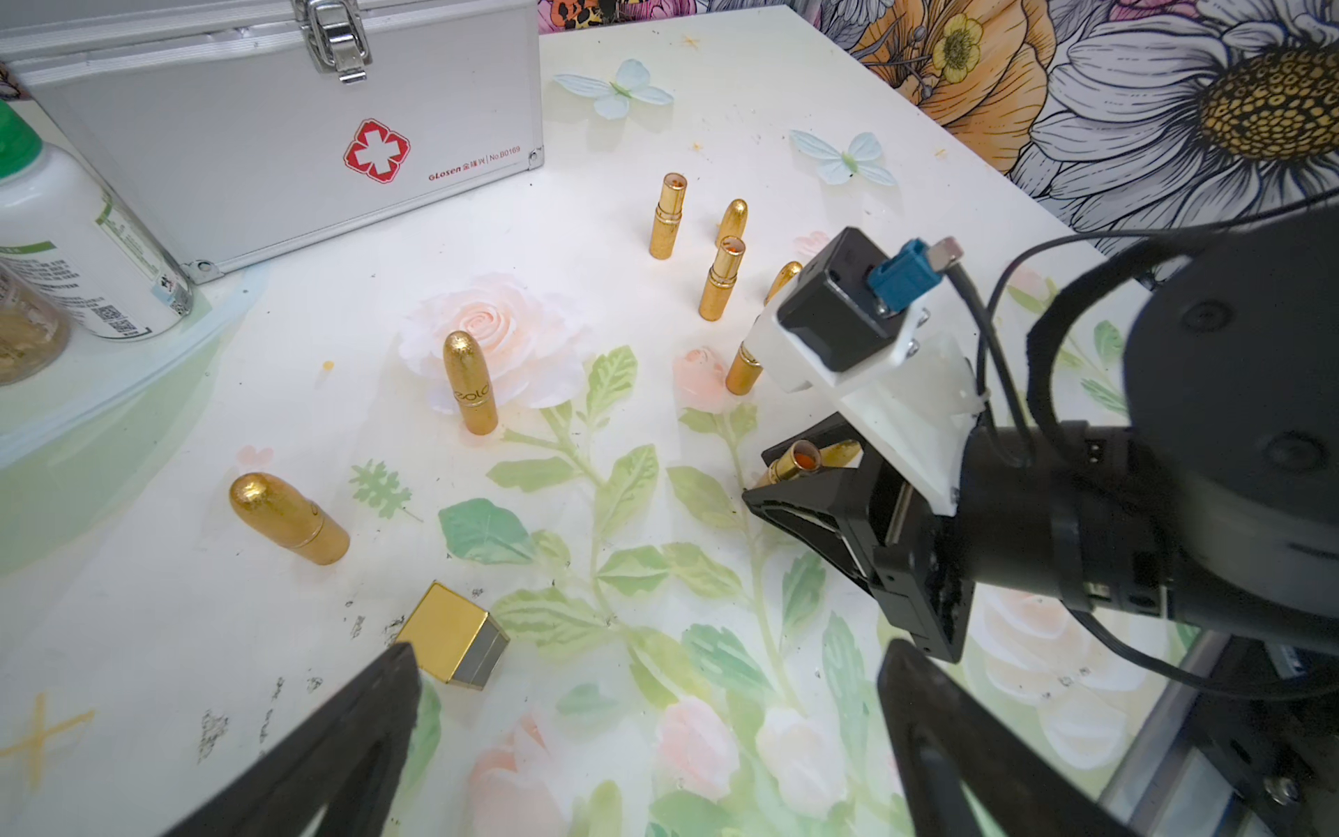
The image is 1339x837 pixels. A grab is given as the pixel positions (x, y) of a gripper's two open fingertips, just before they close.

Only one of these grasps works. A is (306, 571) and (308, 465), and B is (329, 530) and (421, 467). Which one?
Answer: A

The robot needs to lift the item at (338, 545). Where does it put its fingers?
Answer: [[245, 566], [331, 479]]

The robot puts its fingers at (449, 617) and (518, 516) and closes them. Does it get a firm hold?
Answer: No

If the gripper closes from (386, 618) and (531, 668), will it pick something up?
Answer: Yes

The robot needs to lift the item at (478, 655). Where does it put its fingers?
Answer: [[418, 705], [494, 585]]

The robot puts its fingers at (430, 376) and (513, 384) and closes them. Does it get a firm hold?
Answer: Yes

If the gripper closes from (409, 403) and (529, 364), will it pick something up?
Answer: Yes

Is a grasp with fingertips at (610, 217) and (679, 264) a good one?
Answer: No

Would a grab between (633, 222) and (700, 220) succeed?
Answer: Yes

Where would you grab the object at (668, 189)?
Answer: [[641, 214], [694, 227]]

